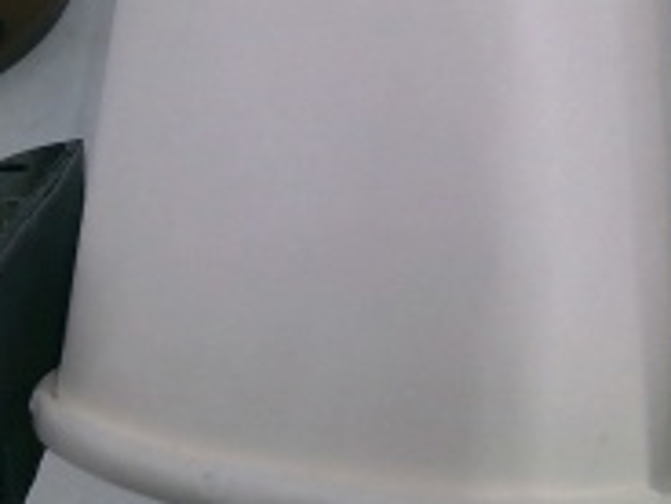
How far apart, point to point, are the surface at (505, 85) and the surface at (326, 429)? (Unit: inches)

Roughly 1.2 inches.

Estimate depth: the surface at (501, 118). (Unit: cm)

Roughly 6.5 centimeters.

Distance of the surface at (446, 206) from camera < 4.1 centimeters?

No.

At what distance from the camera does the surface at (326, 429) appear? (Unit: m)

Roughly 0.064 meters.

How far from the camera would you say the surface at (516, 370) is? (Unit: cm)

Roughly 6.4 centimeters.

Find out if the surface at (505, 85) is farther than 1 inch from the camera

Yes.

